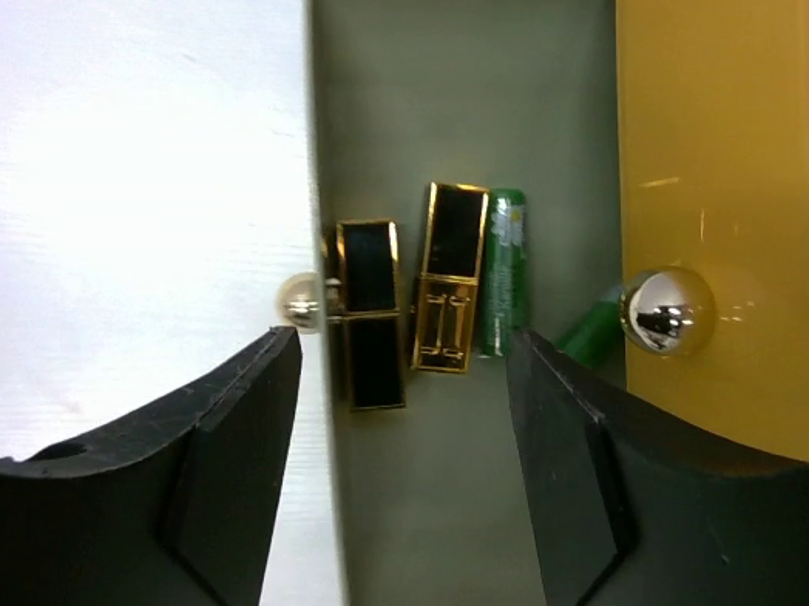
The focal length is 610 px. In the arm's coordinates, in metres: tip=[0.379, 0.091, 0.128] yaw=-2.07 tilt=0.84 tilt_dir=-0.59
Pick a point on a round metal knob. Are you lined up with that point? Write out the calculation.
Round metal knob: pixel (664, 304)
Spot straight below the gripper: (382, 305)
Gap right in the picture ~ 0.063 m
Gap up in the picture ~ 0.009 m
Picture right, in the arm's axes = (cos(yaw), sin(yaw)) = (cos(-2.07), sin(-2.07)) = (-0.479, -0.878)
Picture up, in the arm's axes = (-sin(yaw), cos(yaw)) = (0.878, -0.479)
Move = gap right * picture right + gap up * picture up = 0.063 * (-0.479, -0.878) + 0.009 * (0.878, -0.479) = (-0.022, -0.060) m
New position = tip + move = (0.379, 0.091) + (-0.022, -0.060) = (0.357, 0.031) m
Distance to move = sqrt((-0.022)**2 + (-0.060)**2) = 0.064 m
Lined up (within 0.02 m)? 0.064 >= 0.02, so no
